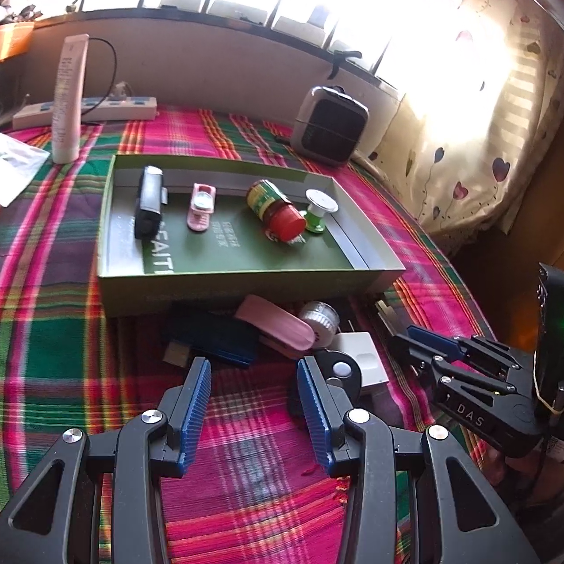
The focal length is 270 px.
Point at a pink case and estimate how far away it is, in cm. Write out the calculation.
Position in the image: (288, 335)
Endpoints: (239, 306), (310, 348)
Size in the image = √((310 − 239)² + (348 − 306)²) = 82 px
Real size ≈ 4.8 cm
Distance = focal length × real size ÷ size in the image = 270 × 4.8 ÷ 82 = 15.8 cm
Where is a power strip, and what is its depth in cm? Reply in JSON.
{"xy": [133, 107], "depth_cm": 32.4}
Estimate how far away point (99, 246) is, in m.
0.127
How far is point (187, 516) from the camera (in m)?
0.093
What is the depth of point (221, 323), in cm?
15.0
